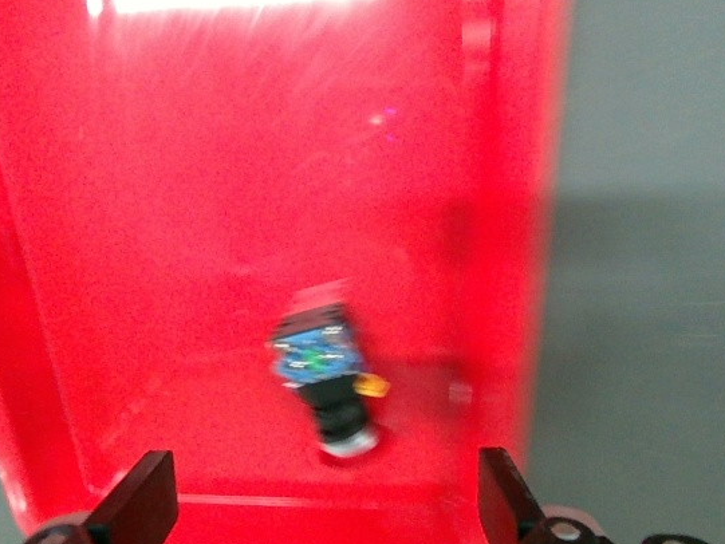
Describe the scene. A red tray sits on a grey surface, with a small part lying inside it. The part has a black body, a blue section, a yellow tab and a silvery end. Two dark gripper fingers show at the bottom of the slightly blurry view.
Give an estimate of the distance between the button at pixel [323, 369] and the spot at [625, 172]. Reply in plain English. Straight-line distance, the button at pixel [323, 369] to the spot at [625, 172]: 15.6 cm.
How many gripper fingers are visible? There are two gripper fingers visible.
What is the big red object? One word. Tray
